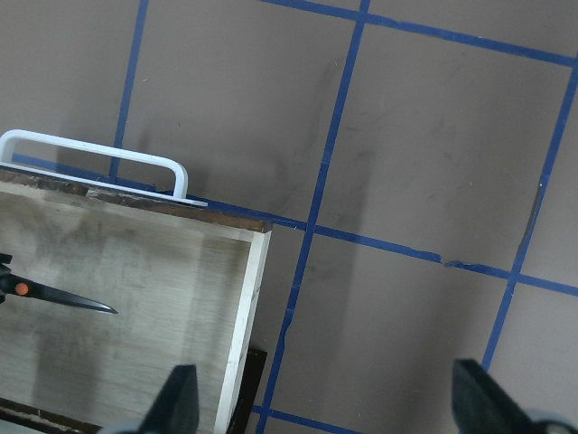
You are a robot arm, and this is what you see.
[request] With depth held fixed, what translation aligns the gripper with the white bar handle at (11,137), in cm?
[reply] 25.6 centimeters left and 10.8 centimeters up
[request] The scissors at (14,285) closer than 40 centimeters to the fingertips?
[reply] Yes
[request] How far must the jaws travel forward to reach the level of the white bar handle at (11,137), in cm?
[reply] Roughly 21.3 centimeters
